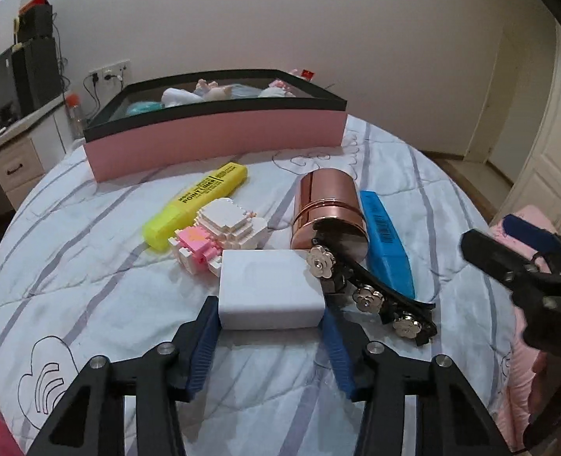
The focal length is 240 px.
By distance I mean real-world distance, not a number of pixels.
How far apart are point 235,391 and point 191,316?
0.044m

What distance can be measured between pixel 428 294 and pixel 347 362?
0.319 ft

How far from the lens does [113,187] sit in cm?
18.3

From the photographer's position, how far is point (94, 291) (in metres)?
0.110

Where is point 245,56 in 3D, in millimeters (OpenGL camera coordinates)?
(-181, 960, -1093)

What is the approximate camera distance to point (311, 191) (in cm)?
14.1

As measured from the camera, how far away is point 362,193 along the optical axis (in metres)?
0.188

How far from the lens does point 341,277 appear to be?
111 mm

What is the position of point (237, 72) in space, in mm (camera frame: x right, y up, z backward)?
(-74, 281, -365)

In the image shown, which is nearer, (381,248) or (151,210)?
(381,248)

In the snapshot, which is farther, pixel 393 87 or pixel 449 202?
pixel 393 87

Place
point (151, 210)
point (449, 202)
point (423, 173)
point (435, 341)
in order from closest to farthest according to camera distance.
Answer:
1. point (435, 341)
2. point (151, 210)
3. point (449, 202)
4. point (423, 173)

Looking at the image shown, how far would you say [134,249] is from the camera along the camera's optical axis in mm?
136

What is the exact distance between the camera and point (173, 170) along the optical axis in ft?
0.678

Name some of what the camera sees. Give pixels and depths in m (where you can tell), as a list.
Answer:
- shiny copper can [328, 213]: 0.122 m
- yellow marker [195, 205]
- white block [269, 291]: 0.107 m
- blue case [385, 240]: 0.147 m
- bed [78, 264]: 0.120 m

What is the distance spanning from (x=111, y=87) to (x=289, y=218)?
1377 millimetres

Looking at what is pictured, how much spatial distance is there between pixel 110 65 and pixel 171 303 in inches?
55.75

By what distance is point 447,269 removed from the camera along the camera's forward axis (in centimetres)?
14.9
